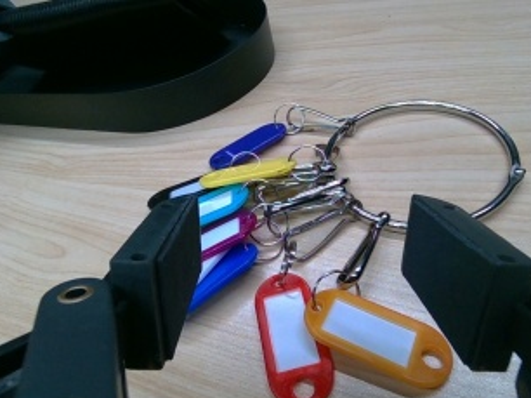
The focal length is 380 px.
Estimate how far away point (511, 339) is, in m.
0.069
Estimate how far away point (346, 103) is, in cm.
22.1
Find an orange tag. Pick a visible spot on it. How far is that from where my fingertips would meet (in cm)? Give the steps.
Where the fingertips would meet: at (301, 230), depth ≈ 11.2 cm
Orange tag: at (365, 331), depth ≈ 12.1 cm
Forward = object depth − fingertip depth = 12.1 − 11.2 = 0.9 cm
Right of the fingertips ≈ 2.1 cm
Down from the fingertips ≈ 3.3 cm
Total distance = √(forward² + right² + down²) = √(0.9² + 2.1² + 3.3²) = 4.0 cm
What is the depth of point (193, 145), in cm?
22.4
